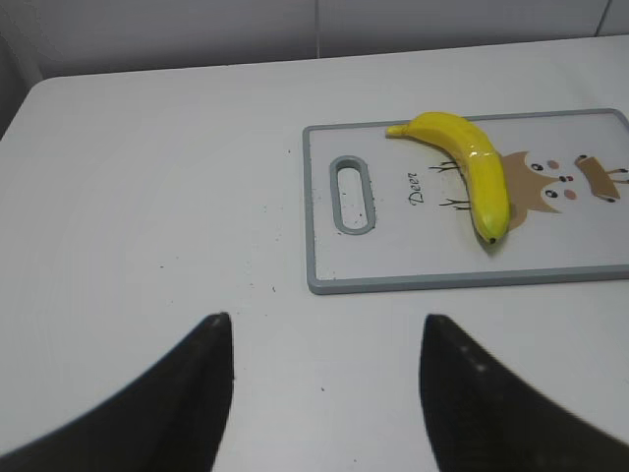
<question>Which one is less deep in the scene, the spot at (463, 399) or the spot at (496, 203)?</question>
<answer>The spot at (463, 399).</answer>
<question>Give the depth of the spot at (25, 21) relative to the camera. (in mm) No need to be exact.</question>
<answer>648 millimetres.</answer>
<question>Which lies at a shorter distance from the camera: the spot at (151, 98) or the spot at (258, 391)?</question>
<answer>The spot at (258, 391).</answer>
